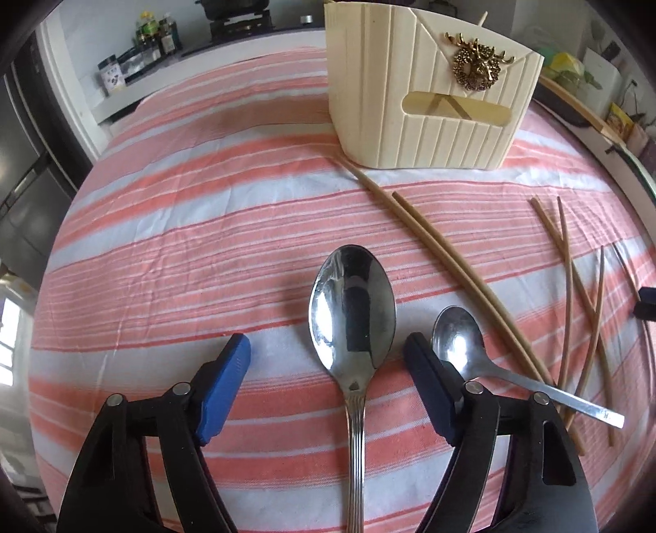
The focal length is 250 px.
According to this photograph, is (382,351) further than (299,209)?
No

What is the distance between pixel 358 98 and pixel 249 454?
211mm

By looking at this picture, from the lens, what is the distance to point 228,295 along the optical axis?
5.23 inches

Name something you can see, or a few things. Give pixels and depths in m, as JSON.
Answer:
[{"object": "striped cloth", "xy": [185, 230], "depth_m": 0.157}, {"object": "holder", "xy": [427, 94], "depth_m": 0.124}, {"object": "big spoon", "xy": [353, 312], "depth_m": 0.111}]

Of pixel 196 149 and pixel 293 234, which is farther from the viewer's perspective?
pixel 196 149

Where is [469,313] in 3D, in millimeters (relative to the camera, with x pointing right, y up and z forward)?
(72, -21, 112)

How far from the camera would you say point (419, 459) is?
8.8 cm

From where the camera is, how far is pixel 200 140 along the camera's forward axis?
8.41 inches

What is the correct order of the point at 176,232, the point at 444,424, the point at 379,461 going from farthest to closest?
the point at 176,232, the point at 379,461, the point at 444,424

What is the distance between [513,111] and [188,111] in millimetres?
381

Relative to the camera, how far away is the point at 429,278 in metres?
0.134

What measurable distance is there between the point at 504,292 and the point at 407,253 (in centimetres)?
6.8

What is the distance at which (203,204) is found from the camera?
0.167m

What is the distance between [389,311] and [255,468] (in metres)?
0.099

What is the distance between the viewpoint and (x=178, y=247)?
0.492ft

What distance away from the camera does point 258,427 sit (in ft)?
0.326

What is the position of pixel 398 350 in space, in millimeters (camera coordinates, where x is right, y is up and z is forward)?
(35, -39, 117)

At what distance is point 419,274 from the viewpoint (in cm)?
13.6
